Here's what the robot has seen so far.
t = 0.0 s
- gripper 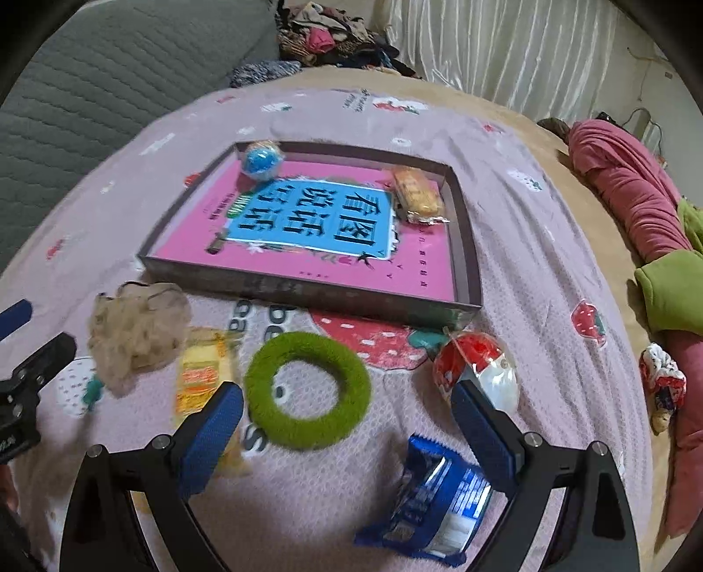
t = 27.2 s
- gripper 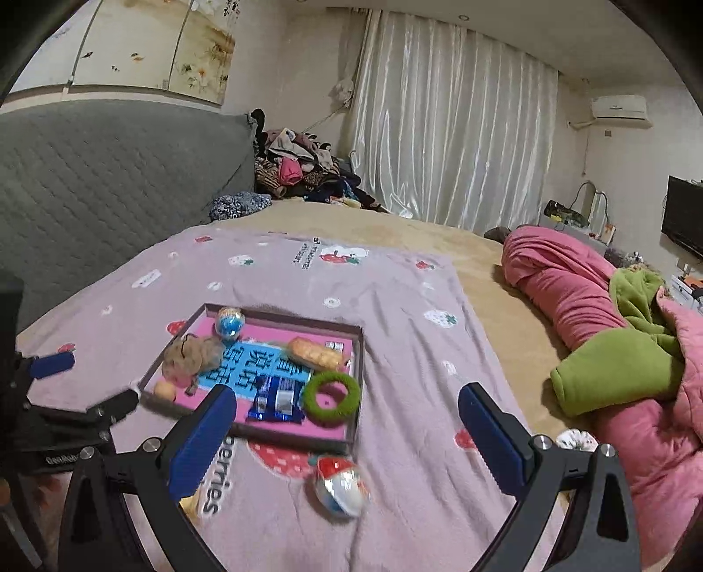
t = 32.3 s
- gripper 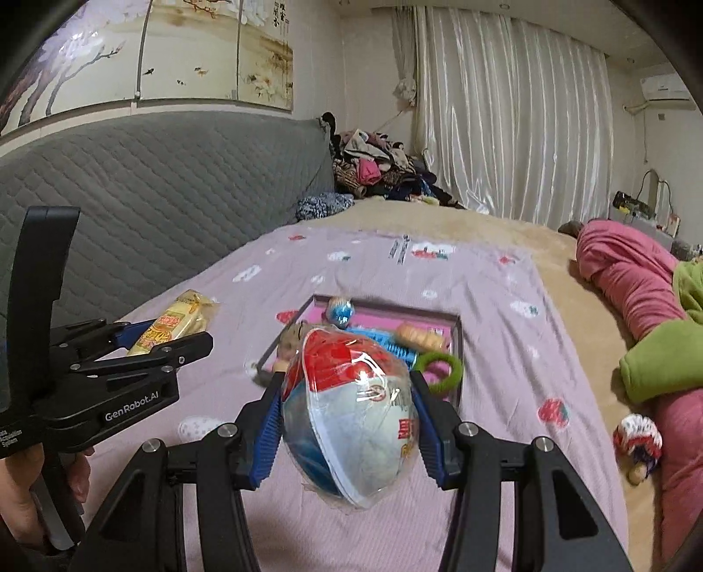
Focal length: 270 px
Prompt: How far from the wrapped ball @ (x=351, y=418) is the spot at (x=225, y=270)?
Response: 29.9 inches.

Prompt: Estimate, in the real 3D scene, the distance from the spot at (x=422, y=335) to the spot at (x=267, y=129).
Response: 49.1 inches.

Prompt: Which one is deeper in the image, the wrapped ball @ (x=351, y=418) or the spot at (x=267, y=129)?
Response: The spot at (x=267, y=129).

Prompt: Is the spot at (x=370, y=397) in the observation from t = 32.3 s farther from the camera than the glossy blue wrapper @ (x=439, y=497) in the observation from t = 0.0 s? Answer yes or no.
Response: No.

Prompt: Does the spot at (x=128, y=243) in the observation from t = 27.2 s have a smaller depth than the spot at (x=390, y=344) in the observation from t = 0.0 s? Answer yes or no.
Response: No.

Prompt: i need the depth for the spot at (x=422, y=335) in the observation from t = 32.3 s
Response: 17.5 inches.

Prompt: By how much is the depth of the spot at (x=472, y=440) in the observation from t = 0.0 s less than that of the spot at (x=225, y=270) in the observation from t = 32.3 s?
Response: 25.2 inches.

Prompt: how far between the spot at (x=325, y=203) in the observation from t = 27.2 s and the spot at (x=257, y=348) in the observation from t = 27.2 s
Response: 60.5 inches.

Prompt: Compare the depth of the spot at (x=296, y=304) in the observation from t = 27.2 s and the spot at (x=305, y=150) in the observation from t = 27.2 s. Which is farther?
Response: The spot at (x=305, y=150) in the observation from t = 27.2 s.

